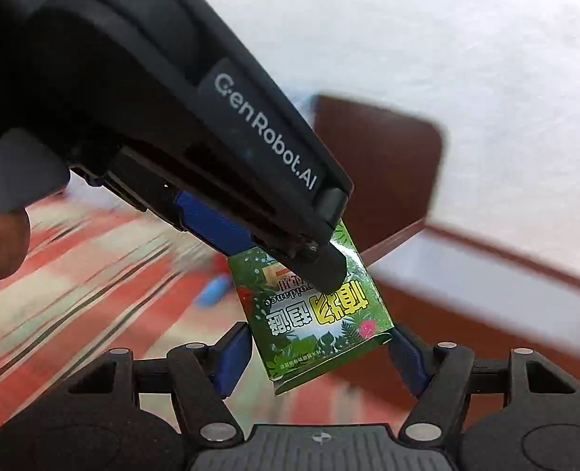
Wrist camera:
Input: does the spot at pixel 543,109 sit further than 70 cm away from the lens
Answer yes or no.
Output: no
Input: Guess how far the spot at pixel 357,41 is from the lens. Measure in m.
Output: 0.479 m
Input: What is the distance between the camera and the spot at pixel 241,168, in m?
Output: 0.062 m
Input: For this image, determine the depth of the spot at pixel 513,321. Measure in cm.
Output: 31.7 cm
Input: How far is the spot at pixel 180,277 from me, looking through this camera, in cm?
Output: 37.8 cm
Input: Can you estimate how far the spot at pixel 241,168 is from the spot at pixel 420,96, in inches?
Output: 20.3 in
